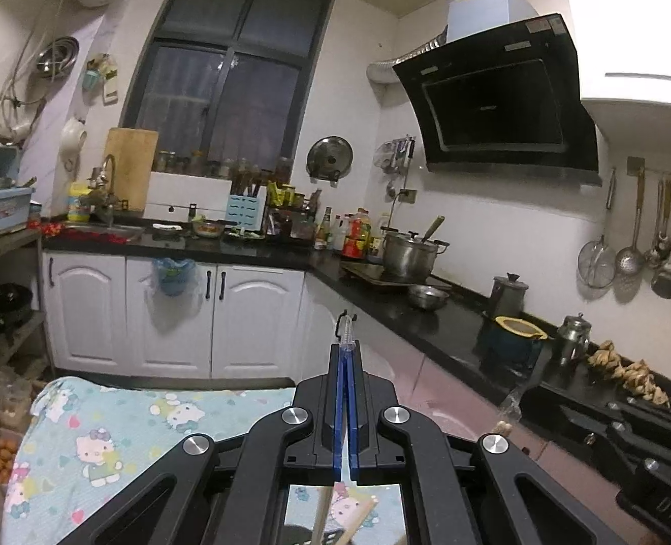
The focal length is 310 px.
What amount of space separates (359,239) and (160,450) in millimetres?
1432

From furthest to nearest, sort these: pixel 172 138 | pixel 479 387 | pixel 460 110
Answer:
pixel 172 138 → pixel 460 110 → pixel 479 387

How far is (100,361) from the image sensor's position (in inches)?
44.02

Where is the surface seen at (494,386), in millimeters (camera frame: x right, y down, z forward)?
(321, 229, 543)

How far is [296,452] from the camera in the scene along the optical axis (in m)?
0.068

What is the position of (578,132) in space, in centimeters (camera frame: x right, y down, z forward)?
(77.9, -46.0, 70.6)

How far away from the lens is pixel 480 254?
1251mm

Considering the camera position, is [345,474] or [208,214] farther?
[208,214]

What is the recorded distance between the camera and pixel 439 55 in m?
0.992

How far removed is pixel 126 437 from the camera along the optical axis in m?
0.408

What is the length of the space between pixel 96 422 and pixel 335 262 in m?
1.268

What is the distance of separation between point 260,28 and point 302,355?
2.097m

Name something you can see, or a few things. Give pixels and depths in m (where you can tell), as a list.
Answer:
- cartoon-print tablecloth [101, 445]: 0.363 m
- thin clear utensil [349, 327]

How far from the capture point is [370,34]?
5.939ft

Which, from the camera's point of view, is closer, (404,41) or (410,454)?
(410,454)

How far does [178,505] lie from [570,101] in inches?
45.72

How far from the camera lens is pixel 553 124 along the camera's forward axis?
30.77 inches

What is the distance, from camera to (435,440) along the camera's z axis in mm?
66
